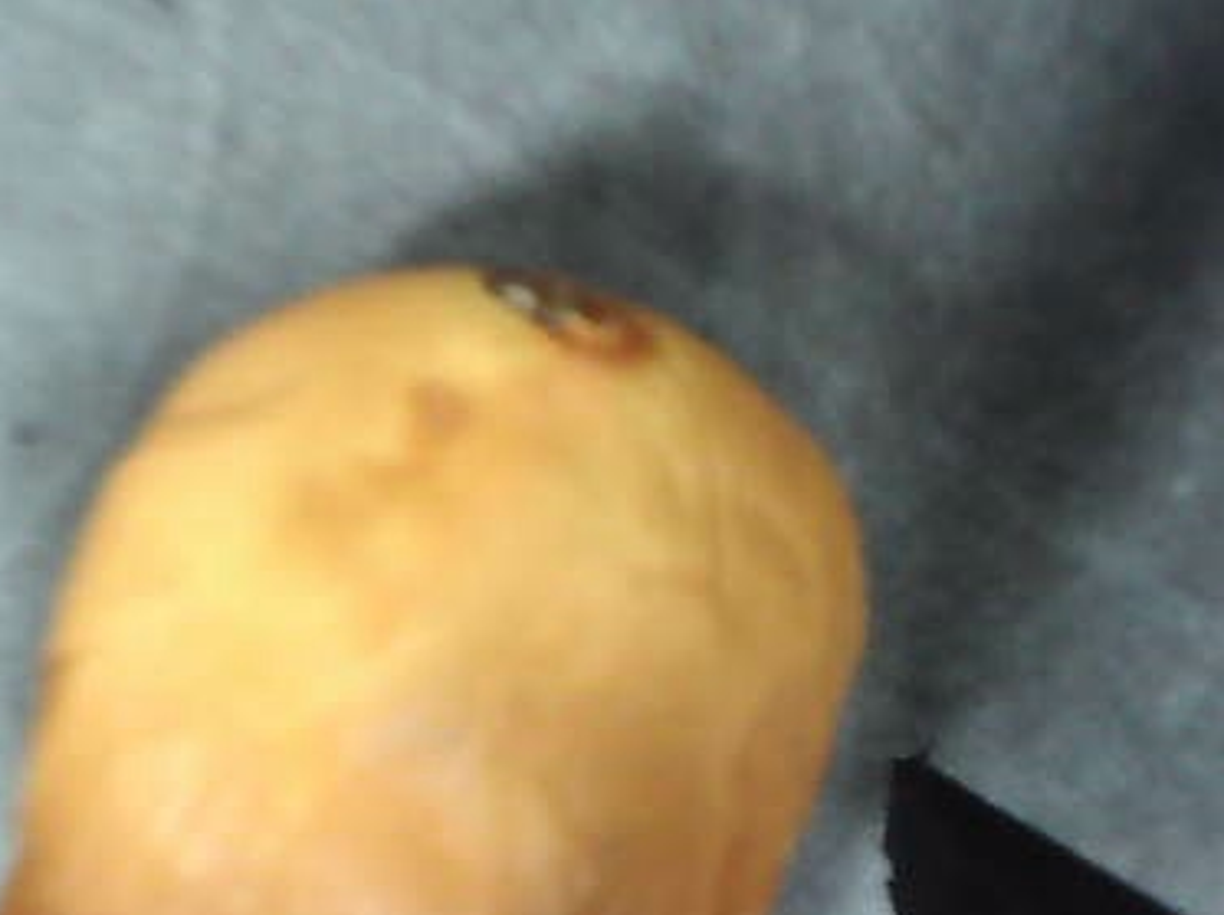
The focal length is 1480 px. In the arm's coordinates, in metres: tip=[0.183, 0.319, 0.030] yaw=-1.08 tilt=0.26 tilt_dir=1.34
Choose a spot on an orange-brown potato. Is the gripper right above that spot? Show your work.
Orange-brown potato: pixel (461, 614)
Where the gripper would land: (428, 816)
Offset right in the picture: about 0.008 m
Offset up in the picture: about 0.031 m
Picture right, in the arm's axes = (cos(yaw), sin(yaw)) = (cos(-1.08), sin(-1.08)) = (0.471, -0.882)
Picture up, in the arm's axes = (-sin(yaw), cos(yaw)) = (0.882, 0.471)
Move = offset right * picture right + offset up * picture up = 0.008 * (0.471, -0.882) + 0.031 * (0.882, 0.471) = (0.031, 0.008) m
Goal = tip + move = (0.183, 0.319) + (0.031, 0.008) = (0.214, 0.327) m
Distance to move = sqrt(0.031^2 + 0.008^2) = 0.032 m
Lined up (within 0.02 m)? 0.032 >= 0.02, so no
